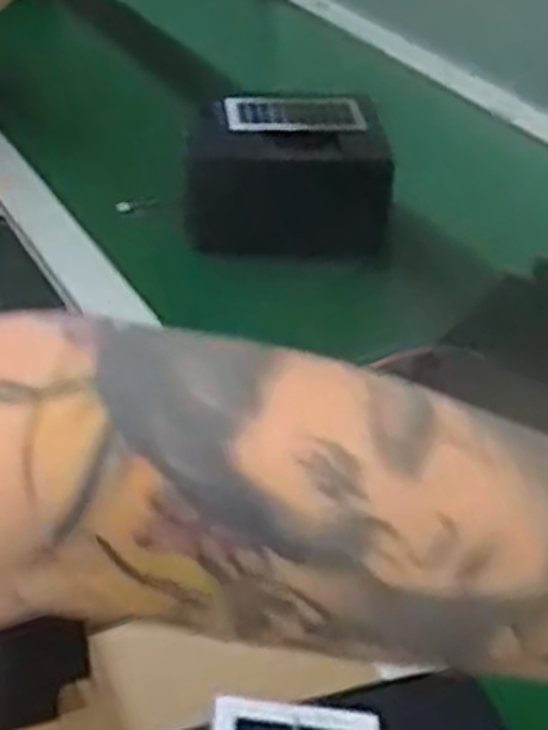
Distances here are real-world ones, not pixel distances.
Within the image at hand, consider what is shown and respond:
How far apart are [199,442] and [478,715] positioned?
166mm

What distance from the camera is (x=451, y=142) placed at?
37.23 inches

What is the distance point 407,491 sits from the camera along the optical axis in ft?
0.931

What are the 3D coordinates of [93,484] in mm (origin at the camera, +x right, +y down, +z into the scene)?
(-43, 28, 270)

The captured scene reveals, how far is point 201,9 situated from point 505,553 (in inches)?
46.70

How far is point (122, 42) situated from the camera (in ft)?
4.083

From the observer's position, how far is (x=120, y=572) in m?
0.284

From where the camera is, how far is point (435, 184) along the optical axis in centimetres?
94.2

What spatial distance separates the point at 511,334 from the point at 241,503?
1.308 feet

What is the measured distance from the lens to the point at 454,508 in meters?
0.288

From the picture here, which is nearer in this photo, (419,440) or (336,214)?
(419,440)

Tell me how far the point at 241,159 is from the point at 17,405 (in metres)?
0.481

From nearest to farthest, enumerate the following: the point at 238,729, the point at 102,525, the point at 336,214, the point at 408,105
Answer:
the point at 102,525, the point at 238,729, the point at 336,214, the point at 408,105

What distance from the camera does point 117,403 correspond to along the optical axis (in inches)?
10.76

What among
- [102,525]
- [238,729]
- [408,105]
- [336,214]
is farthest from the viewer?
[408,105]

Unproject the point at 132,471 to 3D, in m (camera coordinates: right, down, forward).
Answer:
(-0.034, 0.025, 0.271)

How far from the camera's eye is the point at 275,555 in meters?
0.282

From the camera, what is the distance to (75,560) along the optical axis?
0.919ft

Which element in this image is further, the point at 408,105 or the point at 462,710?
the point at 408,105

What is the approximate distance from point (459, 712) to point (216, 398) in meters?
0.164

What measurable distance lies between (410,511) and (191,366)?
0.207ft

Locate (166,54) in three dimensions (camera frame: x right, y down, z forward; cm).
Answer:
(-12.1, -35.1, 125.3)

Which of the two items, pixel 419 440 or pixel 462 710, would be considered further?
pixel 462 710
